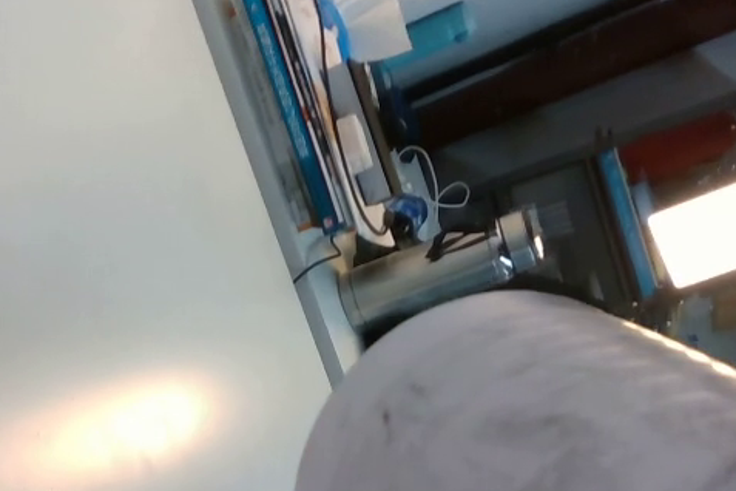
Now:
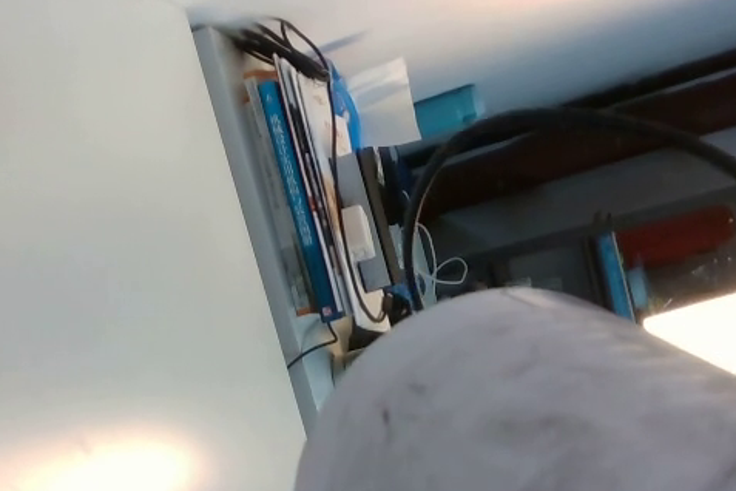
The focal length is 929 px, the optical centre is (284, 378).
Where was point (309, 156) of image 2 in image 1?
[299, 64]
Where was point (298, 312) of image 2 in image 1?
[300, 227]
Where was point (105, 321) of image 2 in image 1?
[107, 221]
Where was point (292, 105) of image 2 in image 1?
[278, 12]
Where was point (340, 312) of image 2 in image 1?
[341, 223]
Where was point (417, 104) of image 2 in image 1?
[409, 26]
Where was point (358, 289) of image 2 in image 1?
[358, 201]
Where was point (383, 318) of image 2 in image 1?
[386, 232]
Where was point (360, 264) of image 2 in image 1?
[358, 176]
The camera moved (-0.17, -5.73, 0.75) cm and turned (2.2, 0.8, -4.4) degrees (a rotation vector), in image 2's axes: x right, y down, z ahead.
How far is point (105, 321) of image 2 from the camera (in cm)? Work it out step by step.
Same point in image 1: (107, 221)
Lens distortion: small
With the camera's turn undone = (107, 221) rotated by (-2.2, -0.8, 4.4) degrees = (106, 244)
Shift in y = 244 - 321 = -77 px
Pixels from centre = 244 - 378 = -134 px
Depth = (focal length · move down - pixels from centre · move ahead) / shift = (929 · (-5.73) - (-134) · 0.75) / (-77) = (-5323.17 - (-100.5)) / (-77) = -5222.67 / (-77) = 67.8 cm
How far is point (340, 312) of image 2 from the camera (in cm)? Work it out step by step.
Same point in image 1: (341, 223)
Lens distortion: small
With the camera's turn undone = (341, 223) rotated by (-2.2, -0.8, 4.4) degrees = (338, 264)
Shift in y = 264 - 312 = -48 px
Pixels from centre = 264 - 378 = -114 px
Depth = (focal length · move down - pixels from centre · move ahead) / shift = (929 · (-5.73) - (-114) · 0.75) / (-48) = (-5323.17 - (-85.5)) / (-48) = -5237.67 / (-48) = 109.1 cm
